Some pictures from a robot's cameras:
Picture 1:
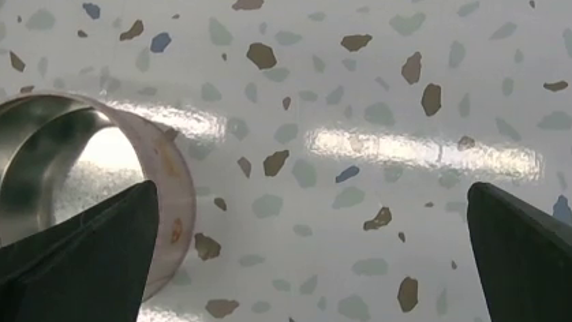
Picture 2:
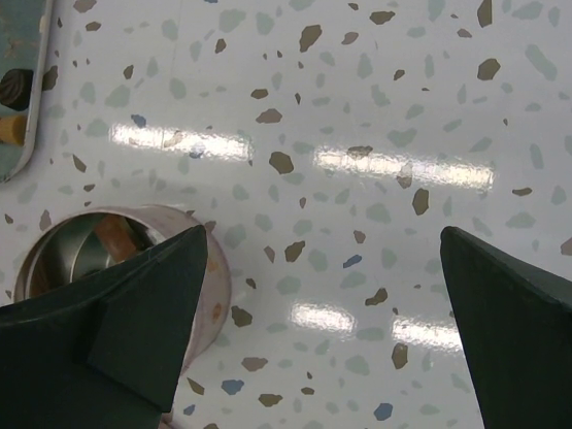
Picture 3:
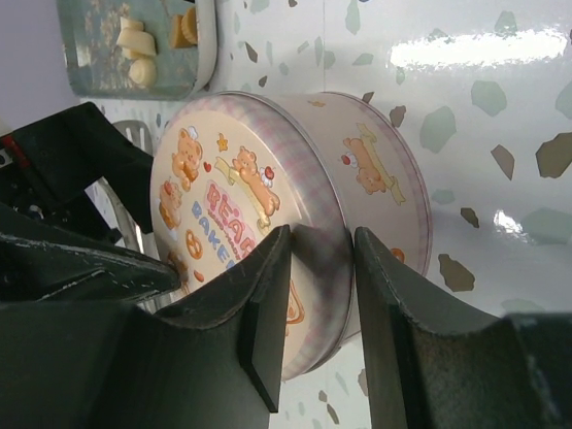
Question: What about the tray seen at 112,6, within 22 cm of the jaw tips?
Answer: No.

